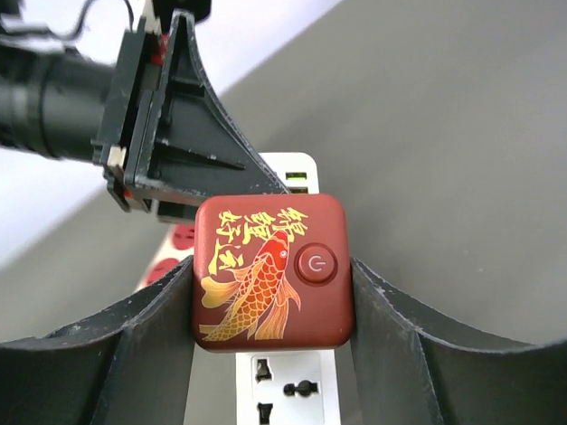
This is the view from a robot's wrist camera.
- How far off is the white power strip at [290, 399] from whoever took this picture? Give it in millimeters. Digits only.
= 177
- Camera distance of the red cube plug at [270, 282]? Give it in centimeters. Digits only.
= 12.0
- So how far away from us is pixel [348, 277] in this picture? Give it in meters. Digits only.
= 0.123
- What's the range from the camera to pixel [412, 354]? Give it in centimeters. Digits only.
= 7.3
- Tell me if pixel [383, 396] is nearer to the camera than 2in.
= nope
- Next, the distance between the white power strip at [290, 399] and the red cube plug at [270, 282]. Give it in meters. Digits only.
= 0.091
